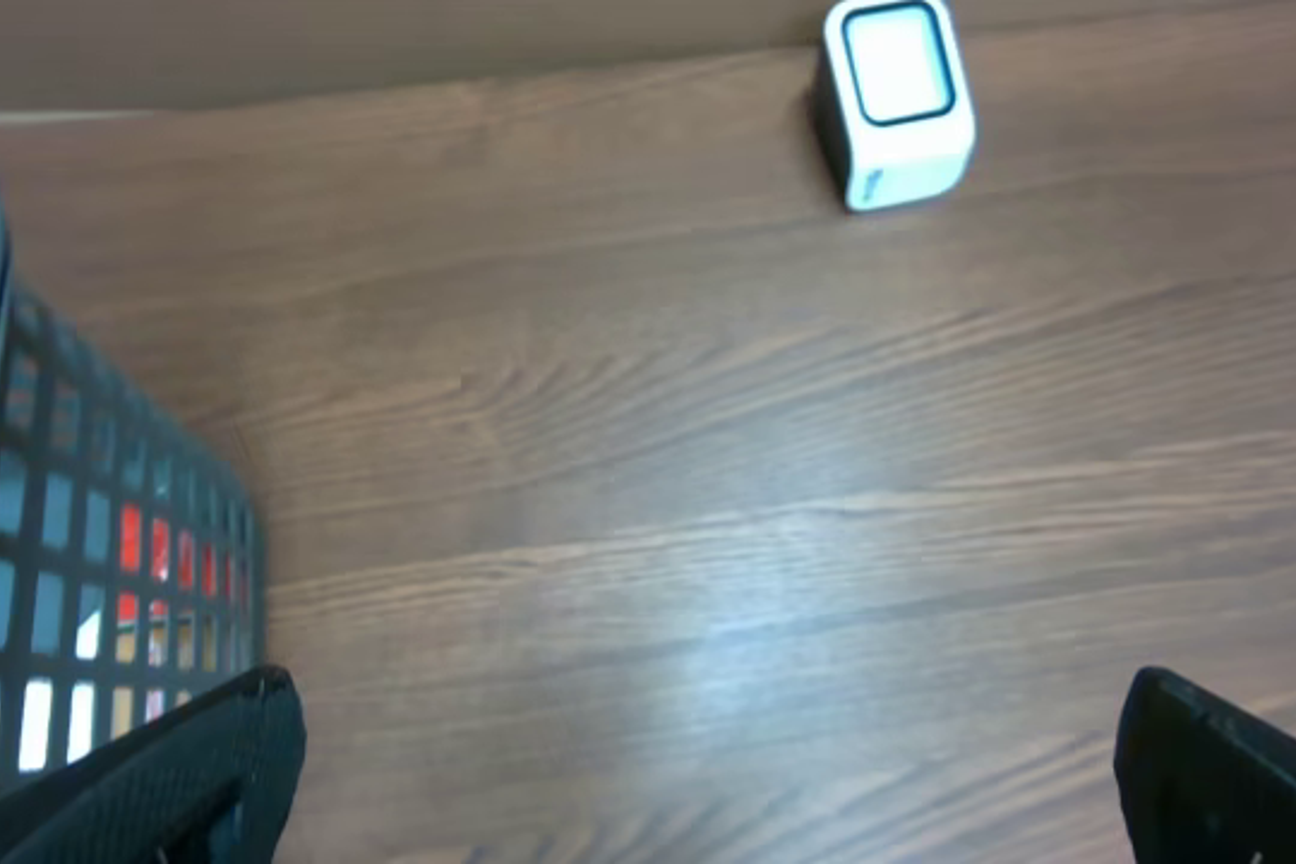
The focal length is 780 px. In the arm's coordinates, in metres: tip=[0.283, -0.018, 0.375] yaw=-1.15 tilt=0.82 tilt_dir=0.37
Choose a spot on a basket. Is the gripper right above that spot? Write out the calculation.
Basket: at (92, 529)
Where the gripper would land: (654, 723)
Gap right in the picture ≈ -0.214 m
Gap up in the picture ≈ 0.064 m
Picture right, in the arm's axes = (cos(yaw), sin(yaw)) = (cos(-1.15), sin(-1.15)) = (0.408, -0.913)
Picture up, in the arm's axes = (-sin(yaw), cos(yaw)) = (0.913, 0.408)
Move = gap right × picture right + gap up × picture up = -0.214 × (0.408, -0.913) + 0.064 × (0.913, 0.408) = (-0.029, 0.221) m
New position = tip + move = (0.283, -0.018) + (-0.029, 0.221) = (0.254, 0.203) m
Distance to move = √((-0.029)² + 0.221²) = 0.223 m
Lined up (within 0.02 m)? 0.223 ≥ 0.02, so no
